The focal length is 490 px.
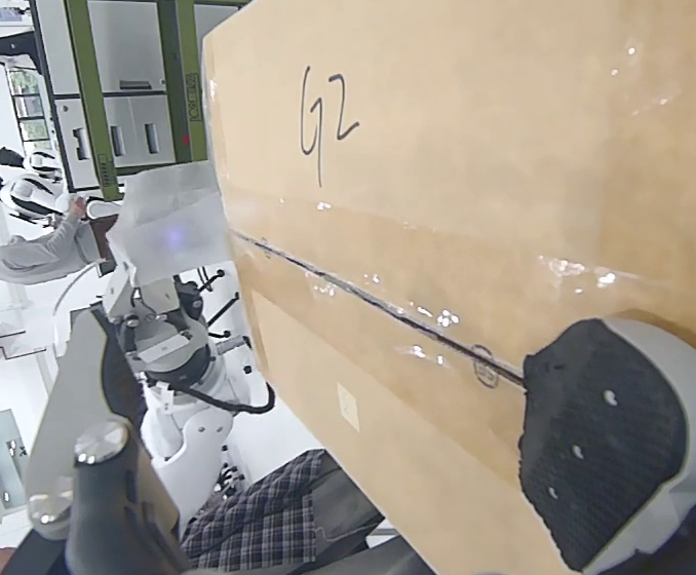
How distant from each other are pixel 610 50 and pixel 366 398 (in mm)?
168

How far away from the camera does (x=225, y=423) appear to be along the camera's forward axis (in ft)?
1.669

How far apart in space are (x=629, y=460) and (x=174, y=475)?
501 mm

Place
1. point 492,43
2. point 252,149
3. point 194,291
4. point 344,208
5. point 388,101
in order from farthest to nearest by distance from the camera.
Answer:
point 194,291 > point 252,149 > point 344,208 > point 388,101 > point 492,43

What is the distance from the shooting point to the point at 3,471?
494.9cm

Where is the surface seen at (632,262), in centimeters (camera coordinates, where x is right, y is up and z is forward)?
(5.8, 0.5, 9.8)

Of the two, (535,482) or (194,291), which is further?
(194,291)

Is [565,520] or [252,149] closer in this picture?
[565,520]

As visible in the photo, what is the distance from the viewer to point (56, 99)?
1744mm

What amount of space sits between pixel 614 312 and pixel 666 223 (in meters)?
0.022

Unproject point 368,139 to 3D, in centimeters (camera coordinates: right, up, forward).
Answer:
(0.5, 4.7, 15.7)

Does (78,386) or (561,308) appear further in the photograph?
(561,308)

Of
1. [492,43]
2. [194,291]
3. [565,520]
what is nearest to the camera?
[565,520]

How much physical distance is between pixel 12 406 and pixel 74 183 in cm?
447.1

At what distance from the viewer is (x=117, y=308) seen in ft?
1.306

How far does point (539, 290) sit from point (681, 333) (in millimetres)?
36

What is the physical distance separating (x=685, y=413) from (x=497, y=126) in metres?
0.077

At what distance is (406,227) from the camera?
15.1cm

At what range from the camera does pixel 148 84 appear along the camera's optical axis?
178.2 cm

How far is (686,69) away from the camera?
0.081 metres

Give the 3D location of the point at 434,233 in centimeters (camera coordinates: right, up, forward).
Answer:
(2.3, 1.5, 14.0)

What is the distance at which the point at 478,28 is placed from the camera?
11.6 cm

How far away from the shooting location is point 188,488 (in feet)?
1.666
